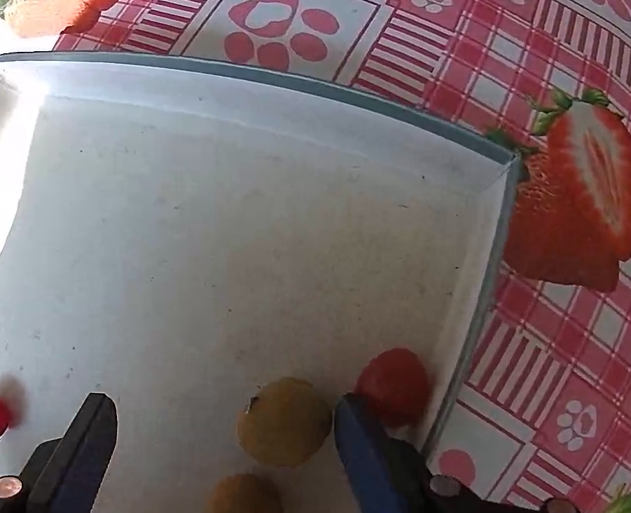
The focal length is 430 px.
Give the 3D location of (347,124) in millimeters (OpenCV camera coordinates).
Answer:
(11, -41, 131)

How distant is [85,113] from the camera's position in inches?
6.33

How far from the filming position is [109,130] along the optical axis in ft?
0.520

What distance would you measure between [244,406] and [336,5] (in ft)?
0.533

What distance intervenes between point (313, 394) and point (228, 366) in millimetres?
32

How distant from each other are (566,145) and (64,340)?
213mm

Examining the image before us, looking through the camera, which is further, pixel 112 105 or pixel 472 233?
pixel 112 105

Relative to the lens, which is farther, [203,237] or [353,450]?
[203,237]

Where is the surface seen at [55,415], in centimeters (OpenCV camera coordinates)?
(-10.5, 6.5, 14.4)

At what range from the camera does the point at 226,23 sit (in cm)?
16.5

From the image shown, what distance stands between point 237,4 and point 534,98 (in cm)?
12.9

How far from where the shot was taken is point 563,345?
0.444 ft

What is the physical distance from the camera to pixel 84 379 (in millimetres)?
145

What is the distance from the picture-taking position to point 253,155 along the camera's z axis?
150 mm

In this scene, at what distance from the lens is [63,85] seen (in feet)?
0.492

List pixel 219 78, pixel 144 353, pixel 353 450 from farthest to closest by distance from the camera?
1. pixel 144 353
2. pixel 219 78
3. pixel 353 450

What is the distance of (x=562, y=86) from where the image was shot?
0.481 feet
